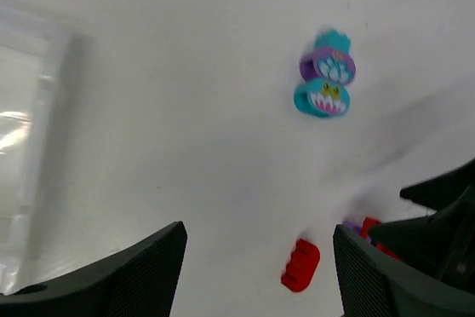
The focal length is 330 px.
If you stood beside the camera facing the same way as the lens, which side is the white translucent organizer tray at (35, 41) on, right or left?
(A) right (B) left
B
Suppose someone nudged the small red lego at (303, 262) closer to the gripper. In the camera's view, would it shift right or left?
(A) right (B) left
B
